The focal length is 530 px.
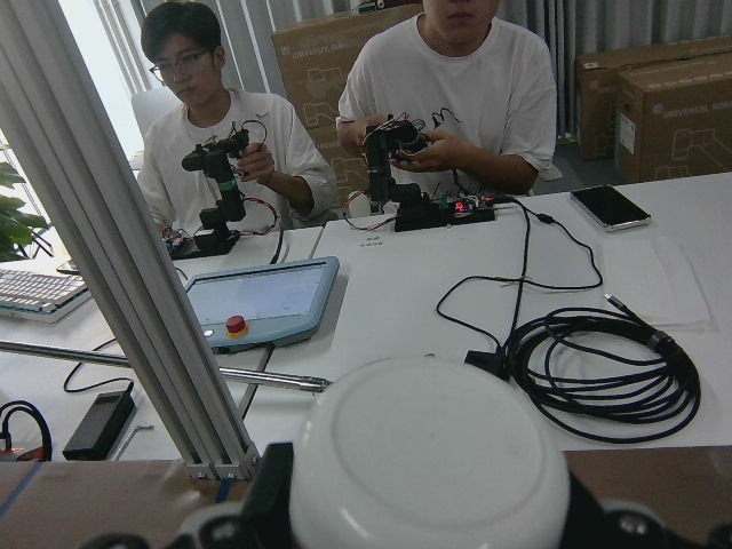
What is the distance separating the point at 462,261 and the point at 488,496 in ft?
2.735

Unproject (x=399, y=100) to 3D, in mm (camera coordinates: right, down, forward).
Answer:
(78, -435, 1326)

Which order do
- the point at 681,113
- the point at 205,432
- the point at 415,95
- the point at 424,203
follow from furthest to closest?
the point at 681,113 → the point at 415,95 → the point at 424,203 → the point at 205,432

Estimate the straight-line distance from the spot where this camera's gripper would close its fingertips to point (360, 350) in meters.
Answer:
0.615

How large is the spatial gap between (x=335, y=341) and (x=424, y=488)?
0.699 meters

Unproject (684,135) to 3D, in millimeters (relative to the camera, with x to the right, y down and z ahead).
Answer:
(1387, -611, 2327)

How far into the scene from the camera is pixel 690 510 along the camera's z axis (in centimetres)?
41.2

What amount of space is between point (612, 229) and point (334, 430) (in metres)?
0.895

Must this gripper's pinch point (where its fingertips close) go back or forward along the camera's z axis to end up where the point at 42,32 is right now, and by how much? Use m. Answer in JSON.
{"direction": "forward", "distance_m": 0.152}

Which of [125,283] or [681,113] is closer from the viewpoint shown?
[125,283]

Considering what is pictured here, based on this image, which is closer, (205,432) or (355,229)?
(205,432)

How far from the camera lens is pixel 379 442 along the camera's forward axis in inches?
4.63

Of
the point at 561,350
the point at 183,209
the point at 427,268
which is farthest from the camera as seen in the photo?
the point at 183,209

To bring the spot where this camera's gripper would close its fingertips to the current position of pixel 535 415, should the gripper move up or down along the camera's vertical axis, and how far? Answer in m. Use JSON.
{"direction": "up", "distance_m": 0.024}

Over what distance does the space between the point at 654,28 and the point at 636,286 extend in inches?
108.54

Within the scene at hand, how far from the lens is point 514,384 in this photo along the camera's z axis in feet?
2.131

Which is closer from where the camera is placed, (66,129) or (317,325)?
(66,129)

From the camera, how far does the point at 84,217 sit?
0.372 metres

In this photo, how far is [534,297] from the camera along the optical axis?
2.625 feet

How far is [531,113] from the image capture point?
51.23 inches

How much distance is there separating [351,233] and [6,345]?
62.6 centimetres

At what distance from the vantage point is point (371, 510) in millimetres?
103

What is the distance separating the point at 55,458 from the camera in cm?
69.4

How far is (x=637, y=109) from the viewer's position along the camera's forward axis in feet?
7.711

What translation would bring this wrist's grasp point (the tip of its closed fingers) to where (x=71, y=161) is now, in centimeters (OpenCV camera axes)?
(-20.7, -13.2, 18.8)

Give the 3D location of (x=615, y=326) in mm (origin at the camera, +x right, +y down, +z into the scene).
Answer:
(323, 68, 694)

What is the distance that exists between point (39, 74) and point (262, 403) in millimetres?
497
